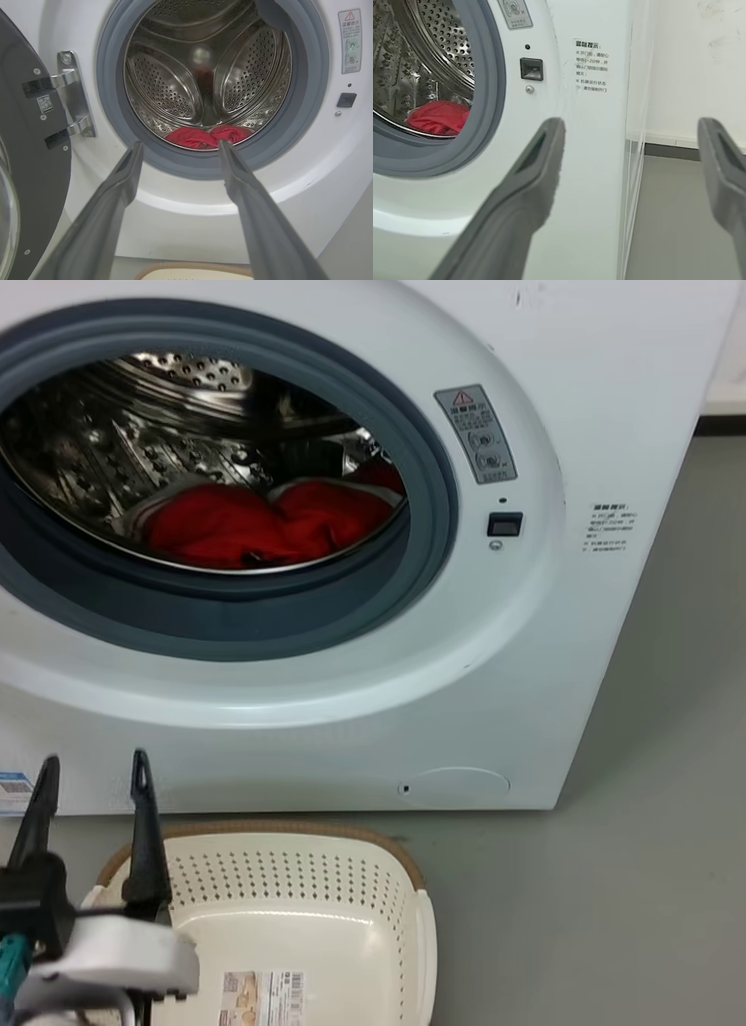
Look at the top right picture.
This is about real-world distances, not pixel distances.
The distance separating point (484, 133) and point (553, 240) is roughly 6.2 in.
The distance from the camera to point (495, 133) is 16.0 in.
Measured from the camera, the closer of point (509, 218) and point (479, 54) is point (509, 218).
